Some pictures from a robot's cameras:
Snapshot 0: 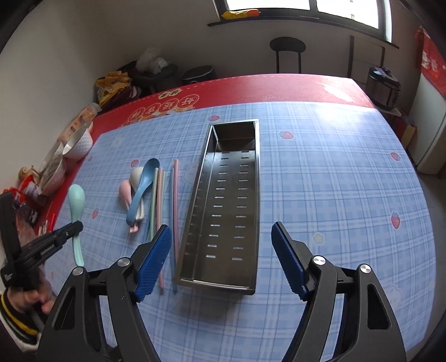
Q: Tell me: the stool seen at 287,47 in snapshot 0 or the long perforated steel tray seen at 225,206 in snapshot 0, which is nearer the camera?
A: long perforated steel tray
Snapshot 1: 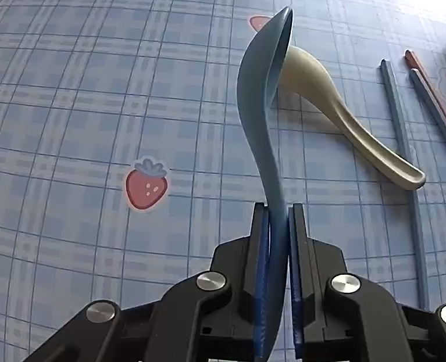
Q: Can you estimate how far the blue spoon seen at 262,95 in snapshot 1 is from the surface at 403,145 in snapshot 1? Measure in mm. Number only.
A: 155
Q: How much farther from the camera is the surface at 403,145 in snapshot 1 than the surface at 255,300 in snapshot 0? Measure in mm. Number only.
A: 44
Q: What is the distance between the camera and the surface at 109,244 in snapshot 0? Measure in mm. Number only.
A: 272
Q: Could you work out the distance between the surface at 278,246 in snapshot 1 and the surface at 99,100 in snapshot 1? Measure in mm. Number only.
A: 165
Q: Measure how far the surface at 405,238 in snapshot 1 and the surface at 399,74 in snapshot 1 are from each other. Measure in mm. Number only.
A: 140
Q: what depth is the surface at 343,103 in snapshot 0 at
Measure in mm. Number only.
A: 338
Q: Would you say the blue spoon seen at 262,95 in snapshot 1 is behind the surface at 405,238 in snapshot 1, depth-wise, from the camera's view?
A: No
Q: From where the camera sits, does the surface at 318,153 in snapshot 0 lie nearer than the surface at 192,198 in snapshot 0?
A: No
